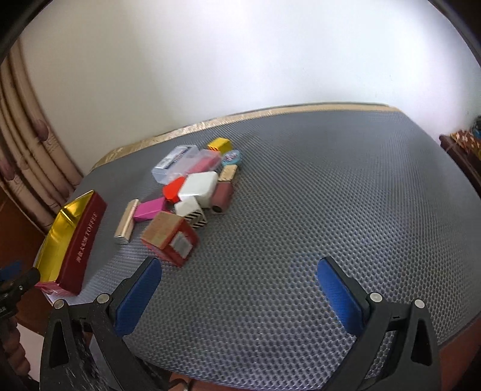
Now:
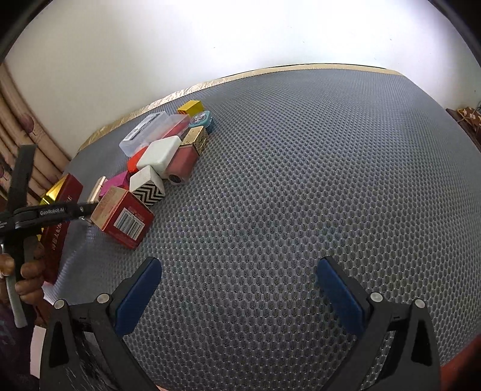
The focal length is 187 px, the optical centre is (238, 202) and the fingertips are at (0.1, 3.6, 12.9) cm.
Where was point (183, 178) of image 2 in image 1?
[223, 209]
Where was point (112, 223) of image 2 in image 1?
[168, 243]
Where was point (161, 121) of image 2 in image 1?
[193, 155]
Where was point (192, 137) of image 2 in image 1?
[228, 174]
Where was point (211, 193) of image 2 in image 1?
[249, 222]
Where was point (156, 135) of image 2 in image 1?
[189, 167]
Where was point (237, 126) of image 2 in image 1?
[263, 165]
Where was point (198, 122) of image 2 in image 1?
[231, 160]
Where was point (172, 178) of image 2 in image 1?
[214, 208]
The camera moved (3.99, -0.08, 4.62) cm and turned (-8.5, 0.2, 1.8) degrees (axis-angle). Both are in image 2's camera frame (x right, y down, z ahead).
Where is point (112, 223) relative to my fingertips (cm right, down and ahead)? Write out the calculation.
Same point in image 1: (168, 243)
Lens distortion: too large to triangulate
Estimated depth ~ 13.4 cm
Right of the camera ~ -10.9 cm
Down from the camera ~ 1.9 cm
From the fingertips = (right, down, depth) - fingertips = (-10.9, 1.9, 13.4) - (0.1, 3.6, 12.9) = (-11.0, -1.7, 0.5) cm
Between the fingers? no
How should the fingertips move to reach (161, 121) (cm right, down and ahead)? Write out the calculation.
Same point in image 1: (193, 155)
Lens distortion: too large to triangulate
Estimated depth ~ 26.8 cm
Right of the camera ~ -12.6 cm
Down from the camera ~ -13.2 cm
From the fingertips = (right, down, depth) - fingertips = (-12.6, -13.2, 26.8) - (0.1, 3.6, 12.9) = (-12.7, -16.8, 13.9) cm
Between the fingers? no
